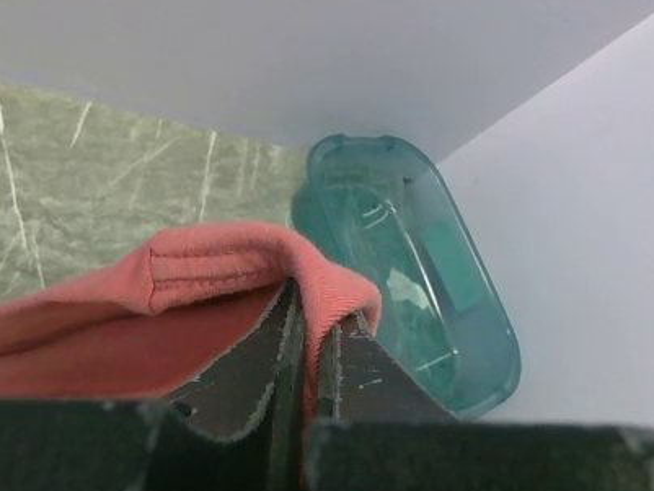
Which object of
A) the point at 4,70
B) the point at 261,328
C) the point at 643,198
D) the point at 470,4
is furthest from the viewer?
the point at 643,198

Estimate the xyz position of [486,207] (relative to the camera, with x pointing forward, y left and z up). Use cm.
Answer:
(89.0, -22.5, 5.3)

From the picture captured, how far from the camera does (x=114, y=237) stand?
0.628m

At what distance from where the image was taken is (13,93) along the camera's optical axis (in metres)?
0.623

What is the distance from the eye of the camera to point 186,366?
0.161 metres

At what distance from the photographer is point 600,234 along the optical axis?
0.762m

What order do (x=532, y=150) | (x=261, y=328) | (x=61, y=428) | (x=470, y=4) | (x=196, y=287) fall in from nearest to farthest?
1. (x=61, y=428)
2. (x=261, y=328)
3. (x=196, y=287)
4. (x=470, y=4)
5. (x=532, y=150)

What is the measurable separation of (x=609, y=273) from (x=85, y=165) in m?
0.598

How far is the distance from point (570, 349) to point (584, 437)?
0.809 m

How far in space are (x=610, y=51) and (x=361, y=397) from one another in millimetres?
812

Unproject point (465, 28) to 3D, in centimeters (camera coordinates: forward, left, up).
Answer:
(69.6, -15.5, 24.2)

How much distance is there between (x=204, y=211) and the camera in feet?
2.331

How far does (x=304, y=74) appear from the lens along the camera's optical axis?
714mm

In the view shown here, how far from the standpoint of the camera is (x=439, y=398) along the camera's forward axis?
807 mm

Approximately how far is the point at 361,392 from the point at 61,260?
557 mm

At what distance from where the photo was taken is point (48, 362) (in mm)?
175

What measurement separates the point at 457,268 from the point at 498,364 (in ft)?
0.458

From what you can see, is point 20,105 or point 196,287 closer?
point 196,287

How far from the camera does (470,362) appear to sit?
85.2 centimetres

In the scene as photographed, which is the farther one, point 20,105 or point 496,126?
point 496,126

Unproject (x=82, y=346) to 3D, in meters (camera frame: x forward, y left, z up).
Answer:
(0.173, 0.065, -0.027)

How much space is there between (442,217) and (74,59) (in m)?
0.507
